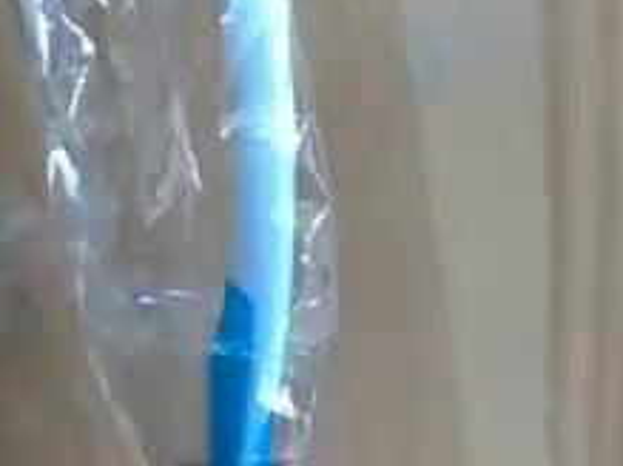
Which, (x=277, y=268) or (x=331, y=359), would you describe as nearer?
(x=277, y=268)

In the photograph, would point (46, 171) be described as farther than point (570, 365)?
No

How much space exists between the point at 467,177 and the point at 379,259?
1.5 cm

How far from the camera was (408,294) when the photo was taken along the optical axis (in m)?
0.123

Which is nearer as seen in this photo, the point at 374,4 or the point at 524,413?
the point at 374,4

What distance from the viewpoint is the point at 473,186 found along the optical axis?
0.121 meters

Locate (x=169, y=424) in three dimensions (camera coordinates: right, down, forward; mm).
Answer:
(-19, 25, 120)

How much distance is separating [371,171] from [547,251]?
27 mm

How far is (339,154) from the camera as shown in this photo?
116mm

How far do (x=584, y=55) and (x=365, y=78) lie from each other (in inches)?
1.05

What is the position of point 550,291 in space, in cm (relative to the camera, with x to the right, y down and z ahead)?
(3.1, 0.8, 12.9)

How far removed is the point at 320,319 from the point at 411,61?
0.108ft

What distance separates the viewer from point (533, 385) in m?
0.132

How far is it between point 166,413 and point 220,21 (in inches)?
1.96

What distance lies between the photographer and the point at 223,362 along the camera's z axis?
99 millimetres

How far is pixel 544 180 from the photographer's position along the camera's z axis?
12.4 cm

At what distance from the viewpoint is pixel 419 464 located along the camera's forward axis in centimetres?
13.2

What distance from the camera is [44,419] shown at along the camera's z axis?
11.6 centimetres

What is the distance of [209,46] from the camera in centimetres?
10.9

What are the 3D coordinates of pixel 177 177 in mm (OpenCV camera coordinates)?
(-16, -7, 112)
